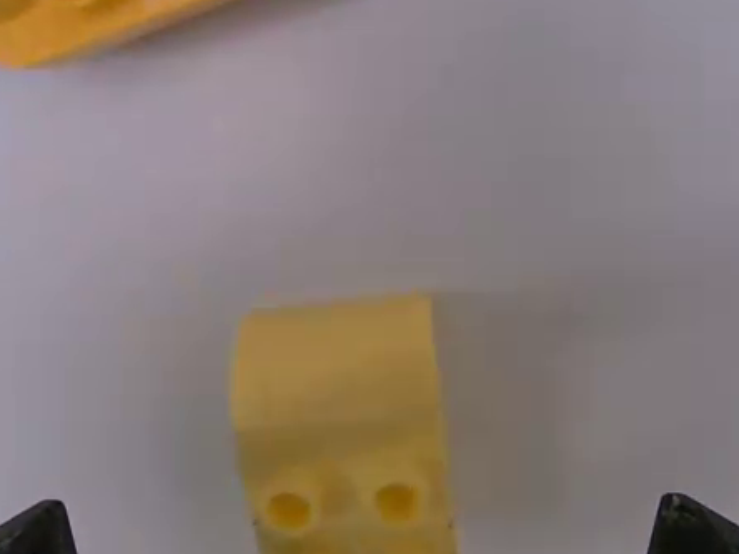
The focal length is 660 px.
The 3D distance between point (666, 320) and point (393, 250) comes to 5 cm.
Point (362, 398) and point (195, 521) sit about 5 cm from each other.
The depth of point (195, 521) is 13 cm.
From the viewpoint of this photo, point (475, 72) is 10 cm away.
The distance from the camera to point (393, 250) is 11 cm.
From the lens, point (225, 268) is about 11 cm away.
